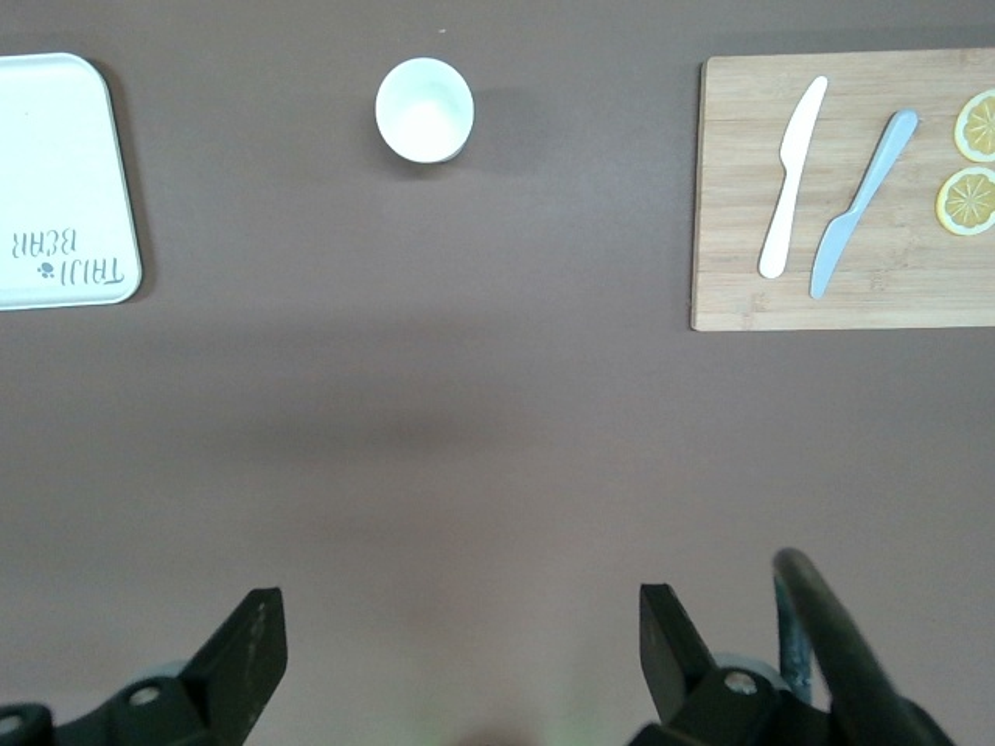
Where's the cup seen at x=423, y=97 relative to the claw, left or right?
For the cup seen at x=423, y=97, it's left.
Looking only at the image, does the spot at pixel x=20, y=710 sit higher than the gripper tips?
No.
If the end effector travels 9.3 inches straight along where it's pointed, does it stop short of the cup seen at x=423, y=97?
Yes
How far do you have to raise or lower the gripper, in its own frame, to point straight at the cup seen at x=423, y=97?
Move the gripper 9.7 inches up.
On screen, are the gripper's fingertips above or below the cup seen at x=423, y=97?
The gripper's fingertips appear below the cup seen at x=423, y=97 in the image.
